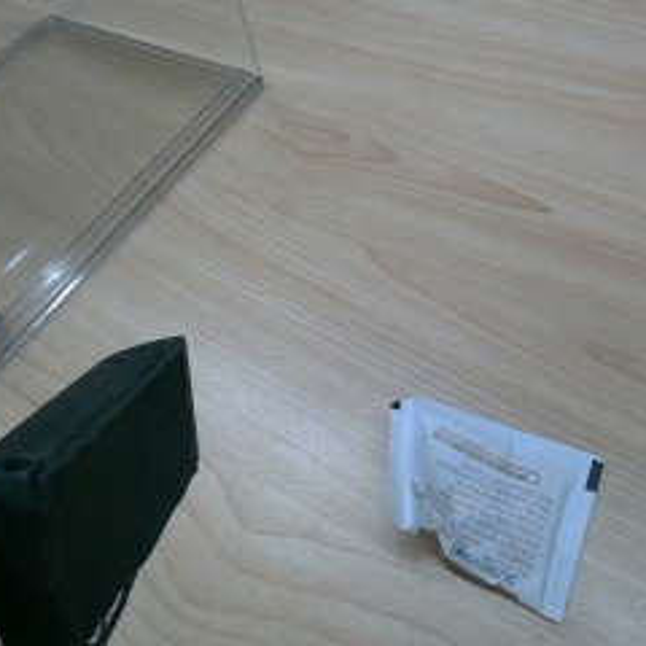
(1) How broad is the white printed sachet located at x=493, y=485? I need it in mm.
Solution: roughly 59 millimeters
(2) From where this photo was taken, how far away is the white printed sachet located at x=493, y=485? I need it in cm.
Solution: Maybe 17.5 centimeters.
